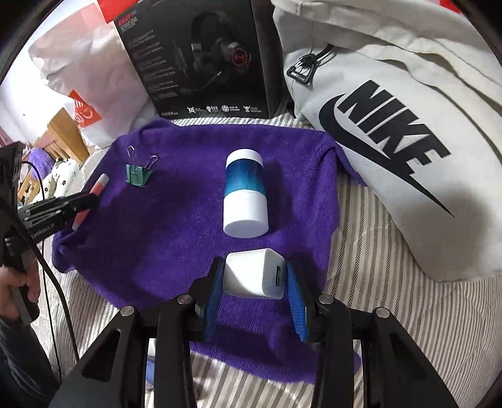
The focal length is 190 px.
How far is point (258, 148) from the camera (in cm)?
19.9
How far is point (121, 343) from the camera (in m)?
0.044
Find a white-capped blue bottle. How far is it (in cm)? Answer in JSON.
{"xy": [244, 201], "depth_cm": 14.4}
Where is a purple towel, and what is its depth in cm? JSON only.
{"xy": [140, 248], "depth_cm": 17.8}
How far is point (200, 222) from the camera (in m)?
0.181
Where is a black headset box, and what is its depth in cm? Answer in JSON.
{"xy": [203, 57], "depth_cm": 18.0}
